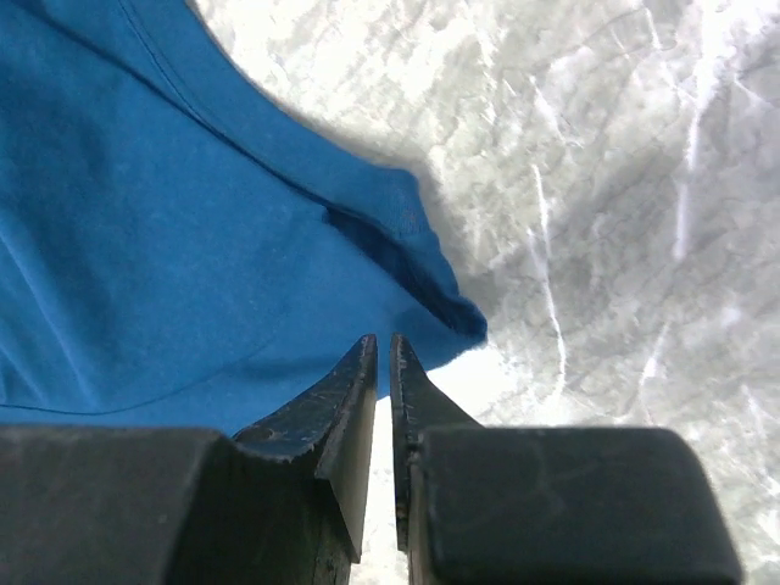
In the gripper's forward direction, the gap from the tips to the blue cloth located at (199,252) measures 5.5 centimetres.
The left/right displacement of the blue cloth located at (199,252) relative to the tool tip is 7.7 centimetres left.
